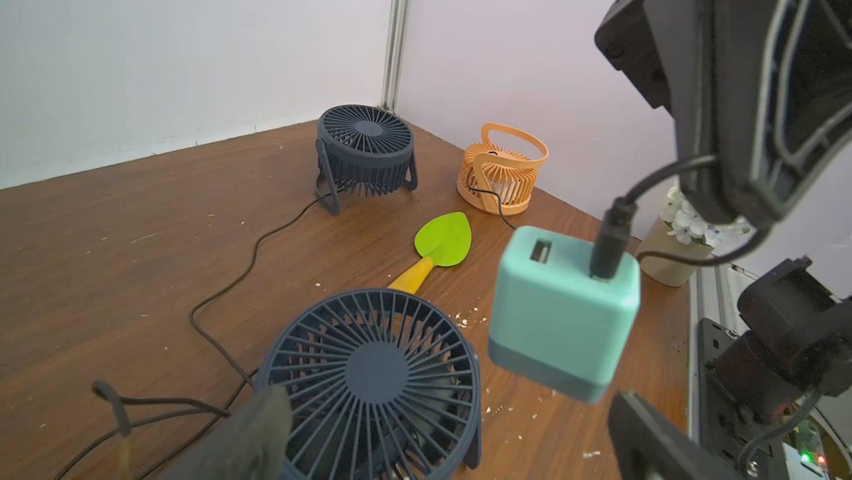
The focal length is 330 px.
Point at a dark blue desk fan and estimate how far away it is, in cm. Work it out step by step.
Position in the image: (376, 374)
Edges: (257, 384), (480, 384)
Span in the image = 480 − 257 = 223 px
True span ≈ 12.3 cm
Depth = focal length × true span / span in the image = 330 × 12.3 / 223 = 18.2 cm
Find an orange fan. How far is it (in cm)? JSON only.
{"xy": [503, 174], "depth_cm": 51.2}
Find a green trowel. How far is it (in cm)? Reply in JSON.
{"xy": [444, 239], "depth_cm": 44.8}
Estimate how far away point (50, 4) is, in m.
0.367
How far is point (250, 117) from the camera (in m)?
0.587
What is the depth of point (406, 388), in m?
0.192
